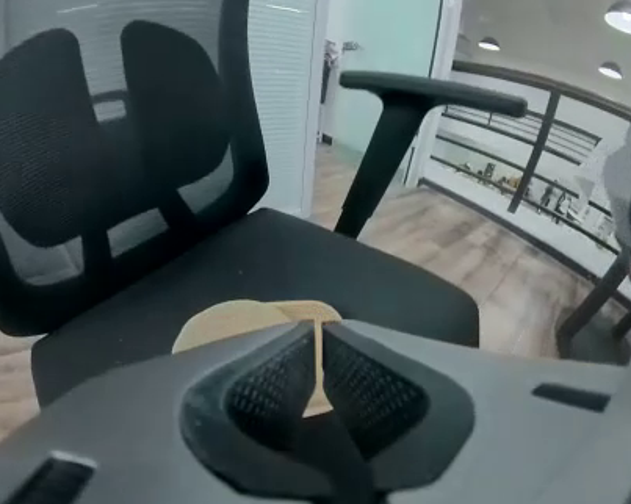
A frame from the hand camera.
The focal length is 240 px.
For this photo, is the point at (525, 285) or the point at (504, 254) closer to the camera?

The point at (525, 285)

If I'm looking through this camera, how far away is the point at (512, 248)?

Roughly 45.7 inches

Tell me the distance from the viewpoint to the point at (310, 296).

Roughly 13.1 inches

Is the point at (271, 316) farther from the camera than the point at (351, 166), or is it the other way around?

The point at (351, 166)

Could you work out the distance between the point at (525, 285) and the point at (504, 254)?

Roughly 9.4 inches

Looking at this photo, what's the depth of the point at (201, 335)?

Roughly 8.9 inches

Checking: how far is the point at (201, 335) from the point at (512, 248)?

Roughly 62.3 inches

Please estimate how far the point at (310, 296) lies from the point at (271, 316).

Roughly 3.6 inches

